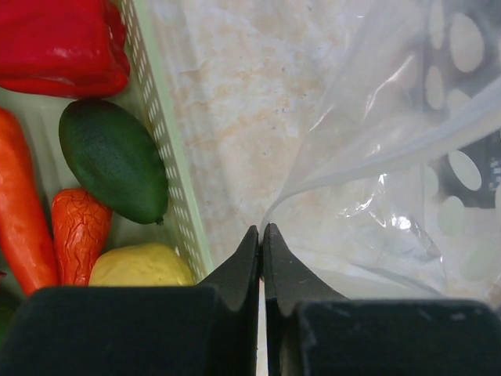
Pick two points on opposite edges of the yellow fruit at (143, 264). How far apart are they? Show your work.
Physical size ≈ 6.1 cm
Edge pixels: (94, 265), (185, 264)
Size in the image = √((185 - 94)² + (265 - 264)²) = 91 px
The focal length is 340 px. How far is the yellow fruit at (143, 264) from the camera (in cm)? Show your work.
Depth = focal length × physical size / size in the image = 340 × 6.1 / 91 = 22.8 cm
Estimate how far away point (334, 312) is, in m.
0.033
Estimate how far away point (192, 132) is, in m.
0.292
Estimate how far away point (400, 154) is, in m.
0.372
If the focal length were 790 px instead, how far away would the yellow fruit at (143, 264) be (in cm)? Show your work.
Depth = focal length × physical size / size in the image = 790 × 6.1 / 91 = 53.0 cm
